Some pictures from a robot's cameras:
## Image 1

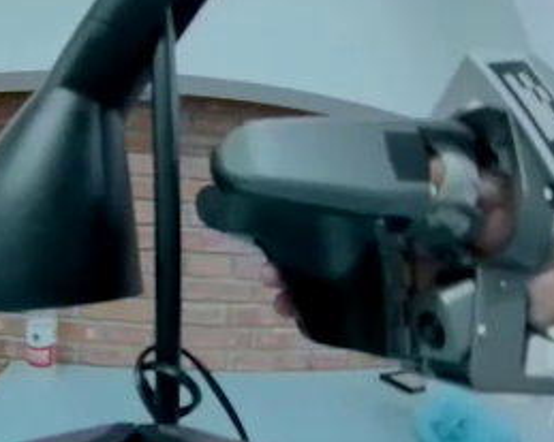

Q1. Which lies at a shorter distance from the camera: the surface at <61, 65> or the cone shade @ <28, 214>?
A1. The cone shade @ <28, 214>.

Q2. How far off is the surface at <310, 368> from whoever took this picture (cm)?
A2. About 86.1 centimetres.

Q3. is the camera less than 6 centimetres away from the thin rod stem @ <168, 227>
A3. No.

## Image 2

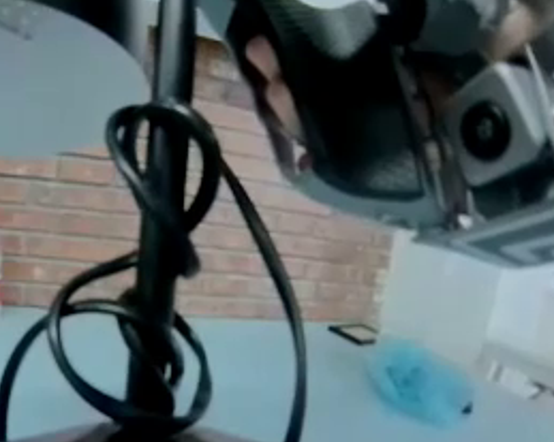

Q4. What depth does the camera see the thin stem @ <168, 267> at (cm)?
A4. About 8.9 centimetres.

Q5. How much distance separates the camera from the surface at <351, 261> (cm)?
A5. About 104.2 centimetres.

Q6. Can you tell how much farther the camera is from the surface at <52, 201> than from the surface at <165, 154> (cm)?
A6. About 48.0 centimetres.

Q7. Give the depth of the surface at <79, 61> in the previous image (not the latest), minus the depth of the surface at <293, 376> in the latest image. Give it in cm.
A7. -45.5 centimetres.

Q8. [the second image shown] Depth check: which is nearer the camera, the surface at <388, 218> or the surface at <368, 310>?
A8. The surface at <388, 218>.

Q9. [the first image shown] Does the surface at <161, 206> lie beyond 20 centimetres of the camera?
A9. No.

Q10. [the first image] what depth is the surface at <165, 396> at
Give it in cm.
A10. About 11.2 centimetres.

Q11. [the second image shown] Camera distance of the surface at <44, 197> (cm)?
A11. About 56.2 centimetres.

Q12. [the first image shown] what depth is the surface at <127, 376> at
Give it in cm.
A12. About 61.5 centimetres.

